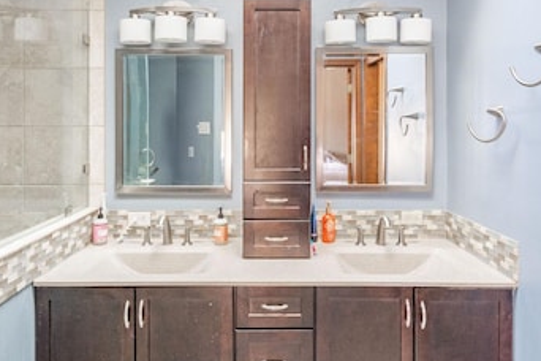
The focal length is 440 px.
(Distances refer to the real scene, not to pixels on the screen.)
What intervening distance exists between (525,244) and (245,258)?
1091 mm

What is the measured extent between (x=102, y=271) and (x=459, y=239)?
1612 mm

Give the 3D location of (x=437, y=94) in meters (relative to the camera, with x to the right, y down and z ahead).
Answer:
(0.84, -0.44, 2.24)

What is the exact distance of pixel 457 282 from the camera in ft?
5.70

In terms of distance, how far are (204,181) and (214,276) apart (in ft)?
1.97

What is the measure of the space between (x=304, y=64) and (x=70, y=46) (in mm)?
1095

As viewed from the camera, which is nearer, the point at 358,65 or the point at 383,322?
the point at 383,322

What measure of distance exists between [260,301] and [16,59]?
1.33 meters

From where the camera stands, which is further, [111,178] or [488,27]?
[111,178]

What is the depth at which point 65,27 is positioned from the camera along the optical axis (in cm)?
192

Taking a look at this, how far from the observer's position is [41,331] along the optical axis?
1.72m

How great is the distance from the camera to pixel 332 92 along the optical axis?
220 cm

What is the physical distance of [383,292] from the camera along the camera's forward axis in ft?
5.74

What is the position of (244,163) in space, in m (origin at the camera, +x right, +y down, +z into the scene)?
(-0.12, -0.08, 1.99)

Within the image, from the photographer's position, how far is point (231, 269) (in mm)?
1868

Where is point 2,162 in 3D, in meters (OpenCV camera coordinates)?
(-1.01, -0.07, 1.62)

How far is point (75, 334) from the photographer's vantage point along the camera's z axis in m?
1.73

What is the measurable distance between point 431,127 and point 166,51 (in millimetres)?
1375

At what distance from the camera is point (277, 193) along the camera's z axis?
2022mm

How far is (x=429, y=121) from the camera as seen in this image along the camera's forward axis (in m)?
2.24
